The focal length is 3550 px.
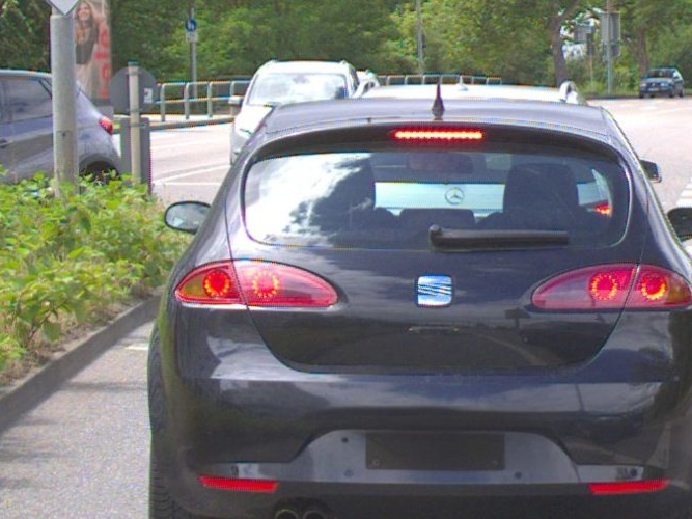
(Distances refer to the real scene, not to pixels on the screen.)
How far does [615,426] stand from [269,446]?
38.9 inches

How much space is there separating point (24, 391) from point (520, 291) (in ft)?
18.5

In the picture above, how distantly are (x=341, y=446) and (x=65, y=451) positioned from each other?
15.0 feet

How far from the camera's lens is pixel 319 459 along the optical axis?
399 inches

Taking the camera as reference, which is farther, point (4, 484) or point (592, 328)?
point (4, 484)

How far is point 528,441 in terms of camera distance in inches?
399

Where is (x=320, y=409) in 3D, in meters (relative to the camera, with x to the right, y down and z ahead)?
(-0.07, 0.42, 10.13)

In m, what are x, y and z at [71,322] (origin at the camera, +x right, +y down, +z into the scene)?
(-1.32, 0.30, 17.12)

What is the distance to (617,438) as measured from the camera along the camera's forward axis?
1012cm

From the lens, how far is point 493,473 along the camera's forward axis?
10200 millimetres

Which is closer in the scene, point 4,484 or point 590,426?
point 590,426

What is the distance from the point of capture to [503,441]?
10.1 m

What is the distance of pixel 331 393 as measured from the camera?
10303 millimetres

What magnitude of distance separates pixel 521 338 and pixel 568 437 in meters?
0.32

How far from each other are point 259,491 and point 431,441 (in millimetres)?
518

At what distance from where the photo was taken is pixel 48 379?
16.3 metres

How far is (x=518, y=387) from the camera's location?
10.1m

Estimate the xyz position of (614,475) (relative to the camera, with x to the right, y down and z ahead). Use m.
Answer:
(0.76, 0.61, 10.07)

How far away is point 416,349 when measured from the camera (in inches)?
398

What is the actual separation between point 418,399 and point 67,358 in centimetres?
724
